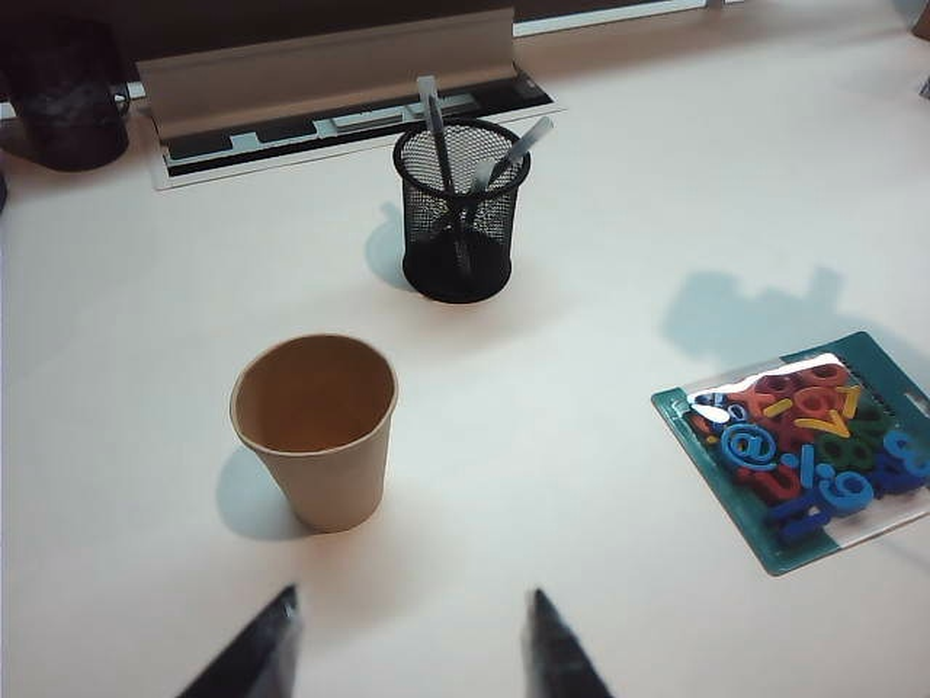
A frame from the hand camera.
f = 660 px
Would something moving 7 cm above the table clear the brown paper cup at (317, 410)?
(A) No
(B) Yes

(A) No

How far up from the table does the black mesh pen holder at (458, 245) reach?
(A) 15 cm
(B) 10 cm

(B) 10 cm

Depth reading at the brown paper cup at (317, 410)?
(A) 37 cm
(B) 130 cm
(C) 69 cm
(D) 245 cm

(A) 37 cm

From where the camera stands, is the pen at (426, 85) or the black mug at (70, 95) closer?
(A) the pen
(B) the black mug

(A) the pen

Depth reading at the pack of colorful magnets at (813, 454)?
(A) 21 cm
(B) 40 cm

(B) 40 cm

